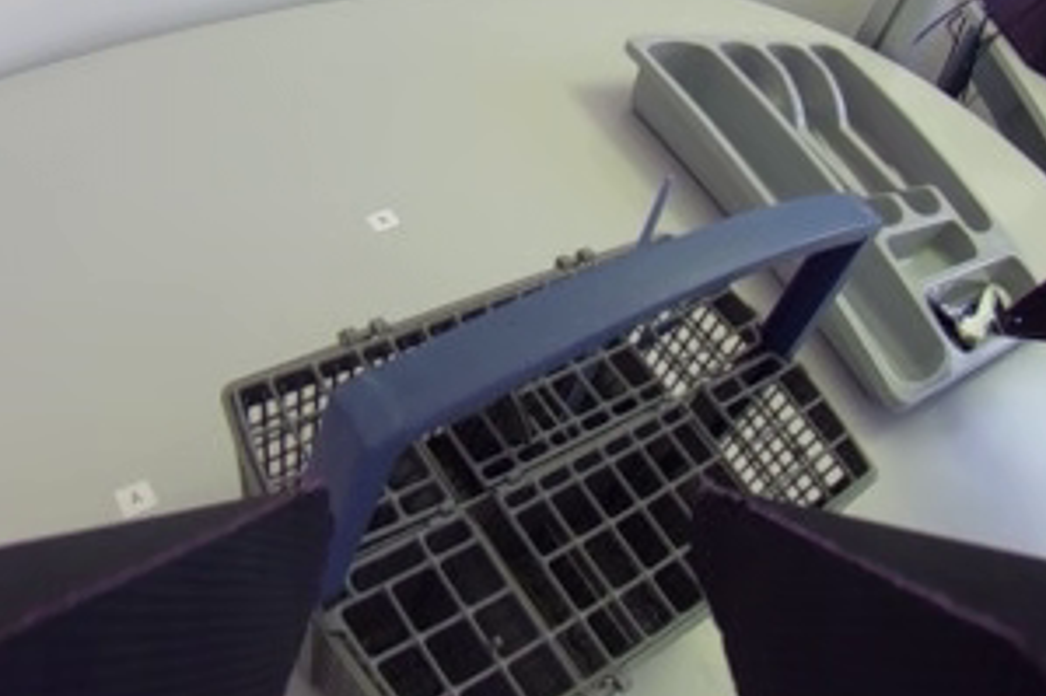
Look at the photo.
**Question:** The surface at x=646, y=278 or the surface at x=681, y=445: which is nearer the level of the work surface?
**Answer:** surface at x=681, y=445

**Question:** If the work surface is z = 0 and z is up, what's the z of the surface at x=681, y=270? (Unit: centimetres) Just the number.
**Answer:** 21.7

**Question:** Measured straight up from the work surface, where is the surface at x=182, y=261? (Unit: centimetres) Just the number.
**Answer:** 0.0

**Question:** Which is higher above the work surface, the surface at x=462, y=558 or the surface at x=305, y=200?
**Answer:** surface at x=462, y=558

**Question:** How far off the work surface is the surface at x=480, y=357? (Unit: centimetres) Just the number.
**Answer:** 21.2

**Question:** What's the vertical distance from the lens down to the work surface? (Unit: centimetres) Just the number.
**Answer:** 34.7

